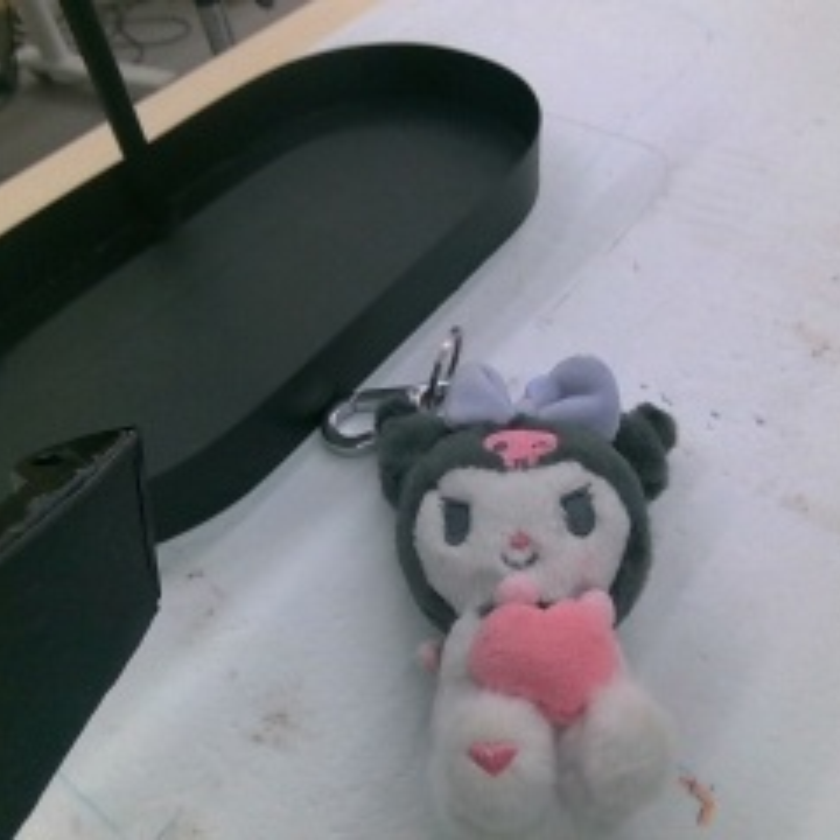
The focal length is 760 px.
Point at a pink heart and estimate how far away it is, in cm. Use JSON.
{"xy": [540, 656], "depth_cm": 14.8}
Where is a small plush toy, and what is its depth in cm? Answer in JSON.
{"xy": [519, 481], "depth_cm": 17.8}
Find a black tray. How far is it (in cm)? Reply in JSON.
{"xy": [180, 309], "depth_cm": 30.6}
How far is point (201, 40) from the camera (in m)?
2.001
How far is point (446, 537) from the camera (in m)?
0.178
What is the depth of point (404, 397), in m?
0.260
